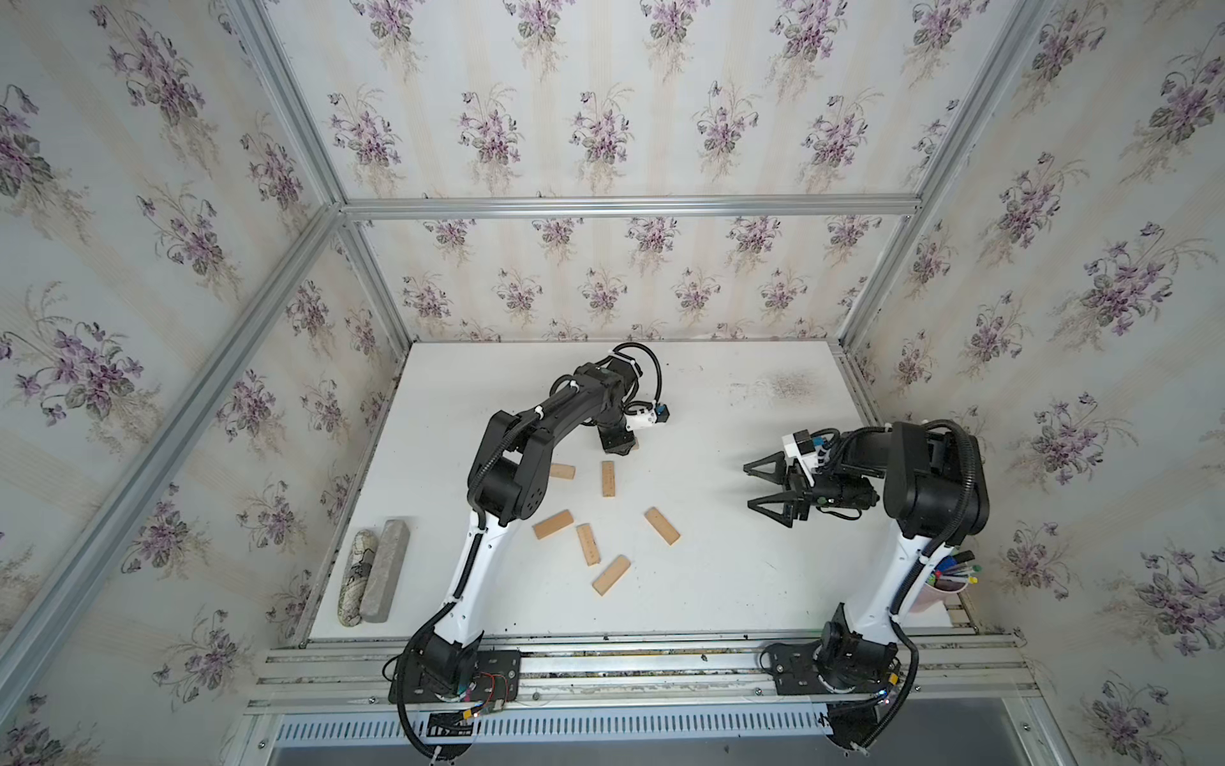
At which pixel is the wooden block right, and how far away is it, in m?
(660, 523), 0.913 m
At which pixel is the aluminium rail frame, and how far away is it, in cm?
(982, 673), 75.2 cm
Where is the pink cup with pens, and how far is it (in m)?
(950, 574), 0.766 m
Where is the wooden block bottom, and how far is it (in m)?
(604, 582), 0.837 m
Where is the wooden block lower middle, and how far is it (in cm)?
(590, 549), 87.3 cm
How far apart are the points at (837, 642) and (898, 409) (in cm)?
61.1
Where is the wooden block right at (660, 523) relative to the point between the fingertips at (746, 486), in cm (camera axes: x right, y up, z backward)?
-14.8, -8.7, -6.8
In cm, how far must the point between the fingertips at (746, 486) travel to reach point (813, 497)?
11.3
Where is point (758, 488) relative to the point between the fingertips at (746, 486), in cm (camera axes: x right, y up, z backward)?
6.1, -3.0, -12.2
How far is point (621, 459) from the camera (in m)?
0.996
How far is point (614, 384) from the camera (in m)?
0.784
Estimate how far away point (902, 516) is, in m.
0.554
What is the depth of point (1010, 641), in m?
0.794
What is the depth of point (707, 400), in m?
1.117
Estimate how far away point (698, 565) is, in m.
0.863
